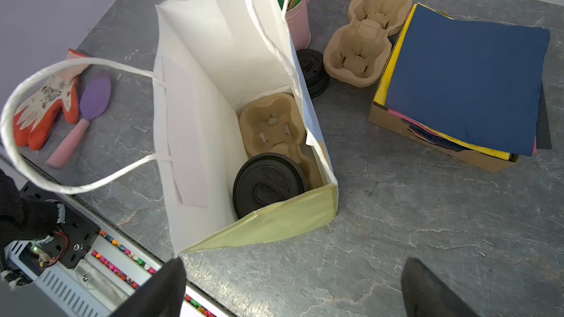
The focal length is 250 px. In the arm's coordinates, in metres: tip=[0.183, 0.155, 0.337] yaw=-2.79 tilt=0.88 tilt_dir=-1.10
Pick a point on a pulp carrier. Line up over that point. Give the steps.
Pulp carrier: at (270, 122)
Spot straight below the gripper: (320, 252)
Gap right in the image ≈ -0.079 m
Gap up in the image ≈ 0.204 m
Image right, in the arm's axes = (cos(yaw), sin(yaw)) = (cos(-2.79), sin(-2.79)) = (-0.939, -0.344)
Image up, in the arm's axes = (-sin(yaw), cos(yaw)) = (0.344, -0.939)
Move = gap right · image right + gap up · image up = -0.079 · (-0.939, -0.344) + 0.204 · (0.344, -0.939) = (0.144, -0.164) m
New position = tip + move = (0.183, 0.155) + (0.144, -0.164) = (0.327, -0.009) m
Length of the move = √(0.144² + (-0.164)²) = 0.218 m
Lined up already (within 0.02 m)? 0.218 ≥ 0.02, so no
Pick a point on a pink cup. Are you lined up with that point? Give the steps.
Pink cup: at (299, 23)
Spot straight below the gripper: (320, 252)
Gap right in the image ≈ -0.016 m
Gap up in the image ≈ 0.351 m
Image right, in the arm's axes = (cos(yaw), sin(yaw)) = (cos(-2.79), sin(-2.79)) = (-0.939, -0.344)
Image up, in the arm's axes = (-sin(yaw), cos(yaw)) = (0.344, -0.939)
Move = gap right · image right + gap up · image up = -0.016 · (-0.939, -0.344) + 0.351 · (0.344, -0.939) = (0.136, -0.324) m
New position = tip + move = (0.183, 0.155) + (0.136, -0.324) = (0.319, -0.169) m
Length of the move = √(0.136² + (-0.324)²) = 0.351 m
Lined up (within 0.02 m)? 0.351 ≥ 0.02, so no
